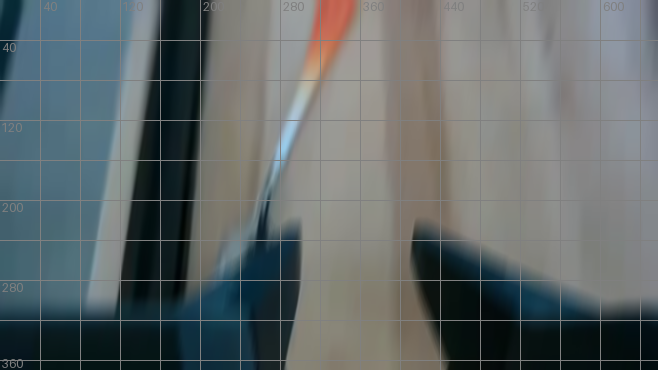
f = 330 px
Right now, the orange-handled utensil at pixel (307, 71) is 11.4 centimetres from the gripper tips.
